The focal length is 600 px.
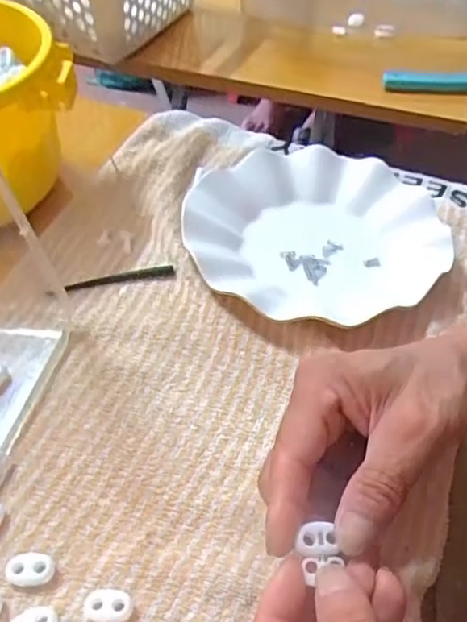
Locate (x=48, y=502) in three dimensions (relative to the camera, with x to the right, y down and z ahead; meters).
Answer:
(-0.098, 0.102, 0.313)

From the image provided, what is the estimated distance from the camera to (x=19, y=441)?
33.8 cm

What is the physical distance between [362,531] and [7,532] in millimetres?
180

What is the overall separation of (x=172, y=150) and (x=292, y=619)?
390 mm

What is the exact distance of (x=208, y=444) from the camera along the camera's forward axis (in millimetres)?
338

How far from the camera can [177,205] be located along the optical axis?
1.553 feet

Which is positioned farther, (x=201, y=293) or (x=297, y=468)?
(x=201, y=293)

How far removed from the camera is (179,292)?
0.420 meters

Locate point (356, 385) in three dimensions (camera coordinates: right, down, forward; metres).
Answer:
(0.055, 0.034, 0.264)

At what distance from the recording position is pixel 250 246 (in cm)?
44.9

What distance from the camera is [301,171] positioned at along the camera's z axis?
0.499m

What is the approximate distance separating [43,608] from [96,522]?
49mm

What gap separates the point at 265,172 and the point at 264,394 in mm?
204

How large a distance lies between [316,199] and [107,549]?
311 mm

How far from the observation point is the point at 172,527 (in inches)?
11.89

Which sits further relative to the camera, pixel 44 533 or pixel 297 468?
pixel 44 533

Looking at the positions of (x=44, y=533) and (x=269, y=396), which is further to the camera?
(x=269, y=396)

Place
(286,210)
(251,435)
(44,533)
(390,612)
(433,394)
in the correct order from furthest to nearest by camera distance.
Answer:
(286,210) → (251,435) → (44,533) → (433,394) → (390,612)

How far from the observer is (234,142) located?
1.808ft

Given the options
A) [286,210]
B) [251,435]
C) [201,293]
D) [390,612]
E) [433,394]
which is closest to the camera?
[390,612]

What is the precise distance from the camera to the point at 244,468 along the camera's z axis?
0.326 m

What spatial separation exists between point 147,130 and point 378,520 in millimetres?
417

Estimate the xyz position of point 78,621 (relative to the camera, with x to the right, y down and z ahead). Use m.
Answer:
(-0.072, 0.145, 0.266)
